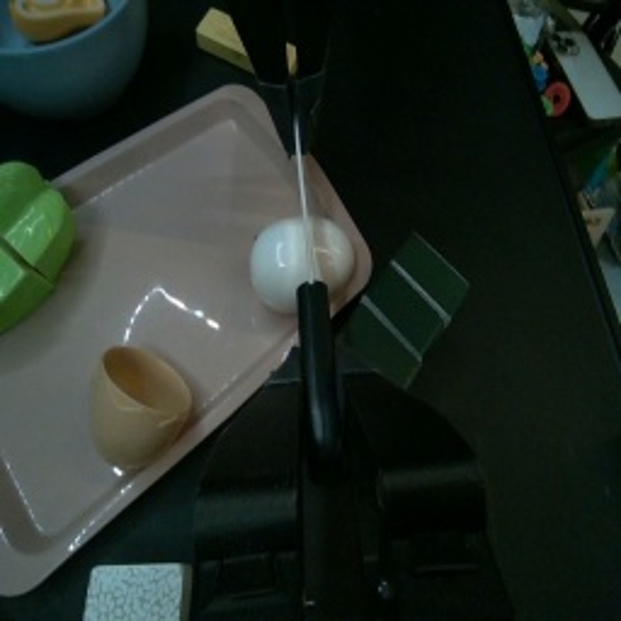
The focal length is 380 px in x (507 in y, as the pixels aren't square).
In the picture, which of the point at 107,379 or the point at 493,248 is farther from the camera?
the point at 493,248

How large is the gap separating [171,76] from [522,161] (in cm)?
26.3

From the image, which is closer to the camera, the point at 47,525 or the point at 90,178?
the point at 47,525

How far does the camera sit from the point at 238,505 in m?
0.07

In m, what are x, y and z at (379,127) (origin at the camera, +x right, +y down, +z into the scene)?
(0.050, -0.102, 0.278)

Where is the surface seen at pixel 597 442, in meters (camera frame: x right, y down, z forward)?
(0.166, 0.056, 0.218)

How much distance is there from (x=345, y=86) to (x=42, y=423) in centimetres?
25.6

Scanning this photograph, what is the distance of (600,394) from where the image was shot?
228 mm

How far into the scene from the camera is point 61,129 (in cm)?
25.3

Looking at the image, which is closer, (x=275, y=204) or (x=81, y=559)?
(x=81, y=559)

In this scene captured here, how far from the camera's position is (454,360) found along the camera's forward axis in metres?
0.23

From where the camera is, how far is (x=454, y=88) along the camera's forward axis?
29.8cm

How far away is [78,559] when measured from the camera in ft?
0.58

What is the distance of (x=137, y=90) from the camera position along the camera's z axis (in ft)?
0.88

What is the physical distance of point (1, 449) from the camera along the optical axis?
187 mm

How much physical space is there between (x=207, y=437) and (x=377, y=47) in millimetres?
259

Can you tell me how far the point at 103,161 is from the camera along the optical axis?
0.778ft

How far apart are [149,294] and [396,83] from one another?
0.22 meters

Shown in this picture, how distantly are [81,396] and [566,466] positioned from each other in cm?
26.7

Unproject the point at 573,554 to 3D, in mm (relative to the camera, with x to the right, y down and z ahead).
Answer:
(138, 95, 198)

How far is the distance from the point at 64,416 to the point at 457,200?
0.26 metres
